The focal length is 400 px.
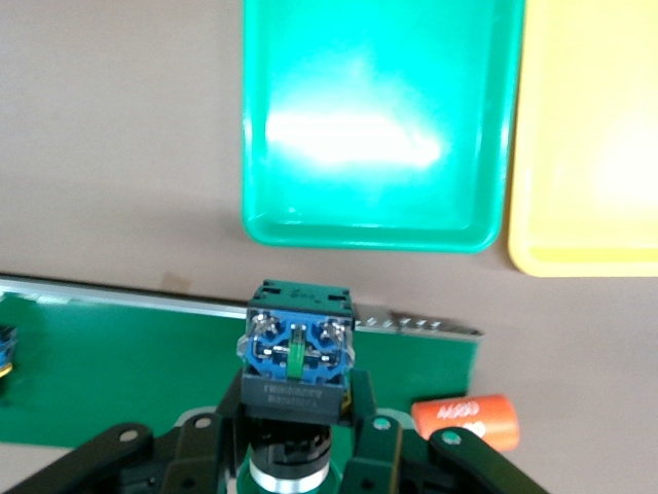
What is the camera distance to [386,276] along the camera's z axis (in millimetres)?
419

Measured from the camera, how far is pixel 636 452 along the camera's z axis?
0.461m

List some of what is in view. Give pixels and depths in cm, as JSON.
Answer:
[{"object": "green tray", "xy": [375, 122], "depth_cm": 39.1}, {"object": "yellow tray", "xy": [590, 144], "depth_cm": 39.8}]

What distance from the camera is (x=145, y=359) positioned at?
0.353m

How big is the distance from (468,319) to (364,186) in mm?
182

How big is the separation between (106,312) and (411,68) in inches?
14.16

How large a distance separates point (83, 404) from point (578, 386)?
51.2cm

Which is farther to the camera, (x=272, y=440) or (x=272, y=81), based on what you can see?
(x=272, y=81)

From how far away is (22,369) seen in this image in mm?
351

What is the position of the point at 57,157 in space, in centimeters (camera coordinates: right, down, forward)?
(-27.2, -9.0, 39.0)

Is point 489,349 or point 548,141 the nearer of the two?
point 548,141

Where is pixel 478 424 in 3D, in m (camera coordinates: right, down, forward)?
(0.131, 0.156, 0.351)

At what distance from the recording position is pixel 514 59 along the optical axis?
14.29 inches

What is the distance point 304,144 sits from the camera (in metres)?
0.393

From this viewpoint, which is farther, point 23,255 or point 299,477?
point 23,255

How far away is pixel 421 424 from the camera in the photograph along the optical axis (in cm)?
35.2

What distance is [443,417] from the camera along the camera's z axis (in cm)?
35.3

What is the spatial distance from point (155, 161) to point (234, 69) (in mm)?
119
